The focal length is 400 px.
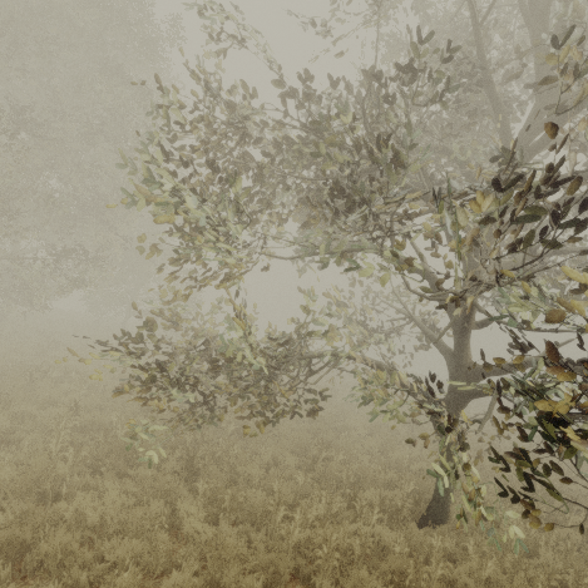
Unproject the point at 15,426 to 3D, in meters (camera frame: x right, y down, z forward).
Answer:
(-5.95, 2.93, 9.14)

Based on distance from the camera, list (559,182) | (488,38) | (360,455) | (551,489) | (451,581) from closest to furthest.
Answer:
(559,182), (551,489), (451,581), (488,38), (360,455)

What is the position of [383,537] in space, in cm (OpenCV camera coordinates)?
(156, 423, 652)

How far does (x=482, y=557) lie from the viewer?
6272 millimetres

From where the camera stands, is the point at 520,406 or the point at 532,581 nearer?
the point at 520,406

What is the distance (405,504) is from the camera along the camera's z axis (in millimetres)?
7419

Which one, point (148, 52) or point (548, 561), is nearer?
point (548, 561)

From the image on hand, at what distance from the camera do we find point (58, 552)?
4.92 m

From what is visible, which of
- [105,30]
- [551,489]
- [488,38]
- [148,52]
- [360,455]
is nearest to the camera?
[551,489]

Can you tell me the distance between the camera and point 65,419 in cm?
888

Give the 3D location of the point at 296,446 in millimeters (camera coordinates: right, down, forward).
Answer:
(121, 4277, 10880)

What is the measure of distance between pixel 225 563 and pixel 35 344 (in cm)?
1581

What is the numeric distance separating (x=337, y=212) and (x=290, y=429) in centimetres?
795

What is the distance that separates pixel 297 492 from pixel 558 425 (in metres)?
6.64

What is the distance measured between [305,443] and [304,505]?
14.0 ft

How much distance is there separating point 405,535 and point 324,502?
1.57m

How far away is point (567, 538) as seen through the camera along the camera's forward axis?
7301mm

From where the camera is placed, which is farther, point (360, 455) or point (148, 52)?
point (148, 52)

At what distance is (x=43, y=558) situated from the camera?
4737mm

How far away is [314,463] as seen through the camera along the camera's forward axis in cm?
907

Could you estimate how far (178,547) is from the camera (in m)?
6.10

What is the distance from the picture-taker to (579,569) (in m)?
6.04
